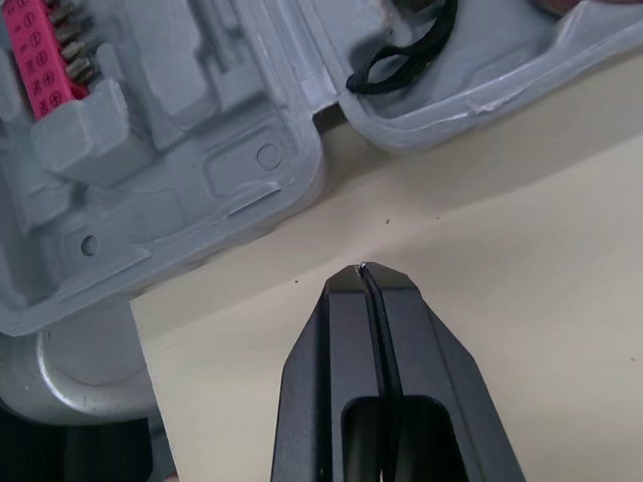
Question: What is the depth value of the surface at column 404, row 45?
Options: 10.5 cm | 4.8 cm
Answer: 10.5 cm

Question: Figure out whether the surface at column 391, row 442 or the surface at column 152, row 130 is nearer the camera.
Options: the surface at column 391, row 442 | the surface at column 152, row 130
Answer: the surface at column 391, row 442

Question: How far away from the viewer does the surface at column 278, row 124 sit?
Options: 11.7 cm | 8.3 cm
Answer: 11.7 cm

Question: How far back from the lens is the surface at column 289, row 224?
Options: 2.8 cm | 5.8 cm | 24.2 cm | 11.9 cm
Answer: 11.9 cm

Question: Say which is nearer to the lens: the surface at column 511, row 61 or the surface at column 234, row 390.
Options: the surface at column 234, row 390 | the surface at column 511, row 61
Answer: the surface at column 511, row 61

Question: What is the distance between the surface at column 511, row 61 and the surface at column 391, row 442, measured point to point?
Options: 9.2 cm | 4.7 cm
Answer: 9.2 cm

